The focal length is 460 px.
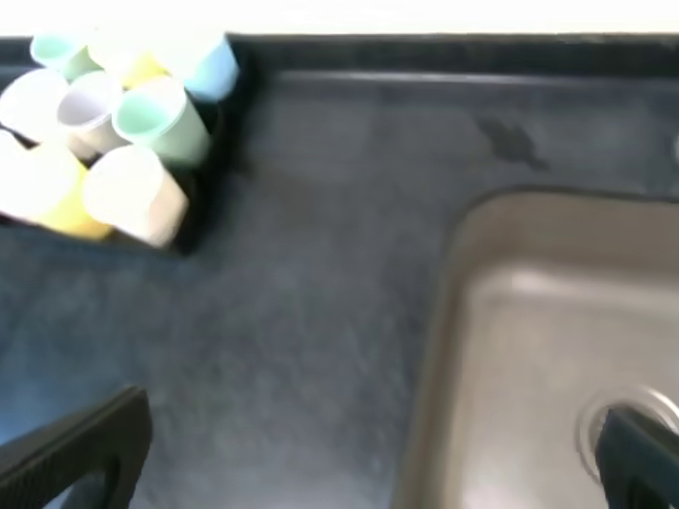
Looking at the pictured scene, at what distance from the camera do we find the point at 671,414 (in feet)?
1.020

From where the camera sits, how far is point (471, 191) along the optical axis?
423mm

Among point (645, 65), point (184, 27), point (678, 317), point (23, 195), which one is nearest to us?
point (678, 317)

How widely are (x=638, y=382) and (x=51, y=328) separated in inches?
21.08

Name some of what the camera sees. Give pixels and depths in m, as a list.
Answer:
- steel sink (659, 340): 0.335 m

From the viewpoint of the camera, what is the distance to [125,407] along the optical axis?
9.2 centimetres

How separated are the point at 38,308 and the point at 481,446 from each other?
17.95 inches

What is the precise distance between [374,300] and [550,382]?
15.7 centimetres

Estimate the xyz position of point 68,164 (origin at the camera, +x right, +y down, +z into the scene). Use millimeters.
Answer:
(-252, -84, 452)

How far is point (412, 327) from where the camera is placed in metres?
0.387

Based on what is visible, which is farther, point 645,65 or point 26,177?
point 26,177

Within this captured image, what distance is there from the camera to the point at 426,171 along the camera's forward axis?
1.455 ft

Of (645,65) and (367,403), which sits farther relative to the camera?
(645,65)

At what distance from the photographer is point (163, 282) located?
47.3 centimetres

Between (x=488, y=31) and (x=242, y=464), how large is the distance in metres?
0.446

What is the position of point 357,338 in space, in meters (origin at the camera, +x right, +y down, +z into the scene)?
(0.016, 0.072, 0.396)

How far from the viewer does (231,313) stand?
1.437 ft

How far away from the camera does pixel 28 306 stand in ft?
1.658
